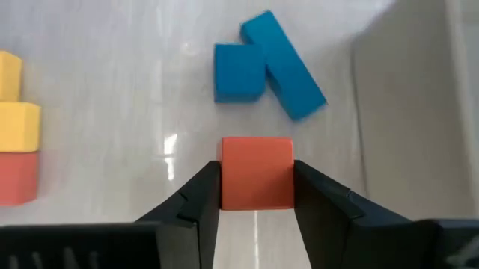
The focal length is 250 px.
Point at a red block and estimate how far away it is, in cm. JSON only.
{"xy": [19, 164], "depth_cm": 13.6}
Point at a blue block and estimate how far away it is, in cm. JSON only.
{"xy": [295, 88], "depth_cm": 16.0}
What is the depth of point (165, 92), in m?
0.16
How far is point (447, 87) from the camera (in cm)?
10.4
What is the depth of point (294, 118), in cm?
16.4
